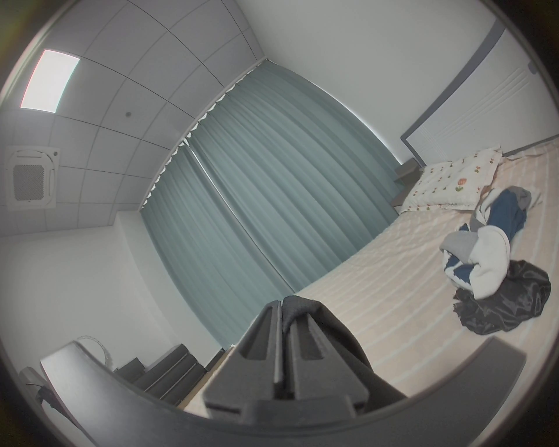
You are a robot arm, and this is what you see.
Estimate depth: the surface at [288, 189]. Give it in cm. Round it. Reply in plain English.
I'd estimate 152 cm.
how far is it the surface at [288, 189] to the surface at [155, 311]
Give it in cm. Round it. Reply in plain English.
Around 249 cm, point to point.
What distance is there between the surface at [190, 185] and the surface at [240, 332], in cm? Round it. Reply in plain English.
About 216 cm, straight-line.
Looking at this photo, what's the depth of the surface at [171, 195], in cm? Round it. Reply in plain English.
196 cm or so.
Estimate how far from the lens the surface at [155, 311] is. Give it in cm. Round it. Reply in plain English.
I'd say 161 cm.
